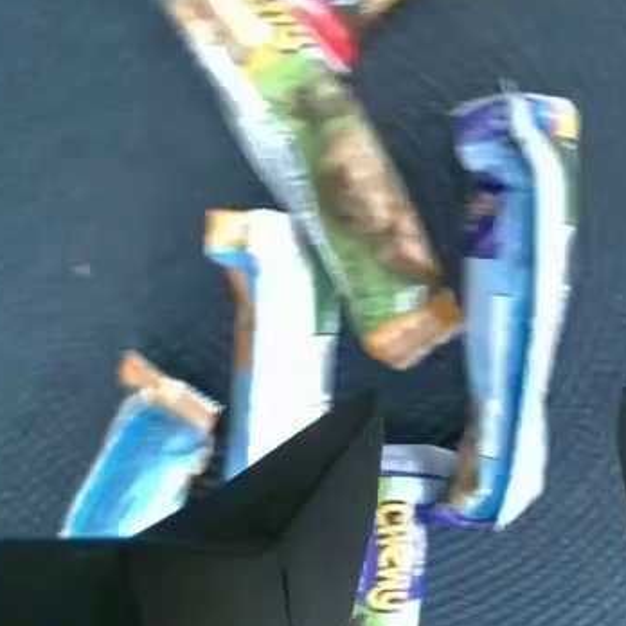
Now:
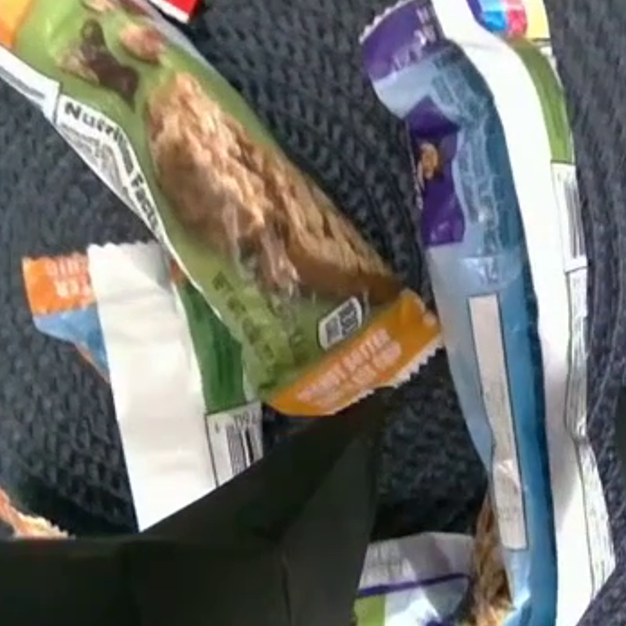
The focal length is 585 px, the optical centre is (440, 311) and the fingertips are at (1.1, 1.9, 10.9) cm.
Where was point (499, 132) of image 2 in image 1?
[534, 199]
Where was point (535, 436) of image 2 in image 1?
[515, 388]
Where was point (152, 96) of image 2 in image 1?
[331, 131]
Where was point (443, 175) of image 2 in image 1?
[494, 216]
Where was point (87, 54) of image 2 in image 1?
[294, 96]
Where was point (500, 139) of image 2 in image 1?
[534, 204]
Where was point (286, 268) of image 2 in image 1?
[391, 257]
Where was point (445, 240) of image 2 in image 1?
[484, 256]
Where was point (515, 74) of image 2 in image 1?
[550, 164]
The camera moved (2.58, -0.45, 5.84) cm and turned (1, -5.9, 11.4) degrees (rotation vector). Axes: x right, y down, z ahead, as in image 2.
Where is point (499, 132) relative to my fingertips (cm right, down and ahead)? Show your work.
Same point in image 1: (534, 199)
Lens distortion: small
With the camera's turn undone = (534, 199) rotated by (-1, 5.9, -11.4) degrees = (573, 185)
Disparity in x = 573 - 499 = 74 px
Pixels from centre = 573 - 440 = 133 px
Depth = (focal length * move right - pixels from centre * move ahead) / disparity = (585 * 2.58 - 133 * 5.84) / 74 = (1509.3 - 776.72) / 74 = 732.58 / 74 = 9.9 cm
Right of the camera = (x - centre x) * depth / focal length = (499 - 440) * 9.9 / 585 = 1.0 cm
Down from the camera = (y - centre y) * depth / focal length = (132 - 311) * 9.9 / 585 = -3.0 cm
From the fingertips = (right, down, depth) - fingertips = (1.0, -3.0, 9.9) - (1.1, 1.9, 10.9) = (-0.1, -4.9, -1.0) cm
Between the fingers? no
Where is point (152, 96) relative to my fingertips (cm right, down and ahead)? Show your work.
Same point in image 1: (331, 131)
Lens distortion: small
With the camera's turn undone = (331, 131) rotated by (-1, 5.9, -11.4) degrees = (361, 164)
Disparity in x = 361 - 152 = 209 px
Pixels from centre = 361 - 440 = -79 px
Depth = (focal length * move right - pixels from centre * move ahead) / disparity = (585 * 2.58 - (-79) * 5.84) / 209 = (1509.3 - (-461.36)) / 209 = 1970.66 / 209 = 9.4 cm
Right of the camera = (x - centre x) * depth / focal length = (152 - 440) * 9.4 / 585 = -4.6 cm
Down from the camera = (y - centre y) * depth / focal length = (96 - 311) * 9.4 / 585 = -3.5 cm
From the fingertips = (right, down, depth) - fingertips = (-4.6, -3.5, 9.4) - (1.1, 1.9, 10.9) = (-5.7, -5.4, -1.5) cm
Between the fingers? no
